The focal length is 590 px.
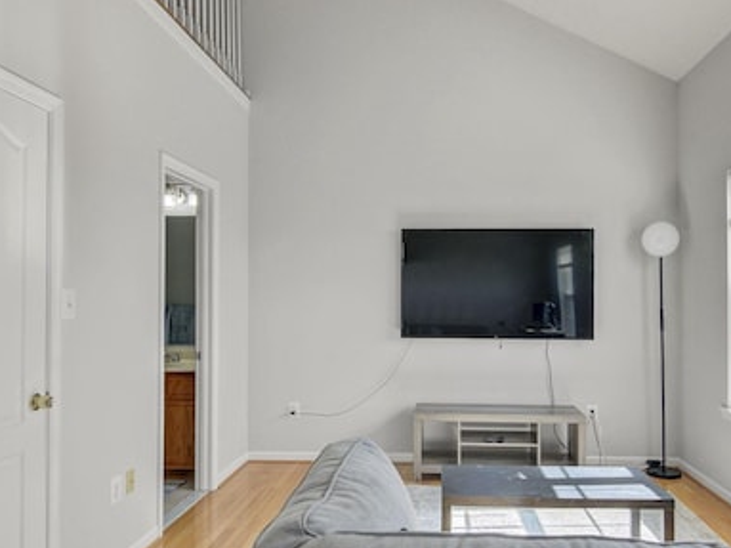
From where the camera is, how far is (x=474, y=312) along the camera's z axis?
4401 mm

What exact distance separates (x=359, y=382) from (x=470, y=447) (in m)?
0.97

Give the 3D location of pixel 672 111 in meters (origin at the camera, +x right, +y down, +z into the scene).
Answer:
(2.33, -1.23, 4.32)

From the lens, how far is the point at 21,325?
228 cm

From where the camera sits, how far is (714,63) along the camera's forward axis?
12.1 feet

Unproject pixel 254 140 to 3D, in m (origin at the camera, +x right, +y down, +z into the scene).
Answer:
(-0.84, -1.04, 4.71)

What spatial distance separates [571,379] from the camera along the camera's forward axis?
436 cm

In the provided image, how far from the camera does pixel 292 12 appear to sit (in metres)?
4.68

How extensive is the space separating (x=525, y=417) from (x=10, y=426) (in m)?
3.02

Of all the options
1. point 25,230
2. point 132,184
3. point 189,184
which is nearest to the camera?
point 25,230

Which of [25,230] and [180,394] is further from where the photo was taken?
[180,394]

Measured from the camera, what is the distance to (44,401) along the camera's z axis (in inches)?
92.9

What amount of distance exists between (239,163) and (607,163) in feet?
9.09

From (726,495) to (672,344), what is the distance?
1.14 m

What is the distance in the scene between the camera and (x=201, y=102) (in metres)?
3.84

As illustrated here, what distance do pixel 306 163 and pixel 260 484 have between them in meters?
2.37

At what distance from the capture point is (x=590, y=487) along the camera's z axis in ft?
8.17

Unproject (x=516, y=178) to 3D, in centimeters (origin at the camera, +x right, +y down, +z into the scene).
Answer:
(116, -73, 445)

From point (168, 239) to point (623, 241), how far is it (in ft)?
12.2

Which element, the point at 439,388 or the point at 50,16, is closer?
the point at 50,16

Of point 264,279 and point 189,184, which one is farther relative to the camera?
point 264,279

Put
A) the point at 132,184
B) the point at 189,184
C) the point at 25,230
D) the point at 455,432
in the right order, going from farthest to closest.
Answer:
1. the point at 455,432
2. the point at 189,184
3. the point at 132,184
4. the point at 25,230

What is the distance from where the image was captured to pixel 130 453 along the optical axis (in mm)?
3011
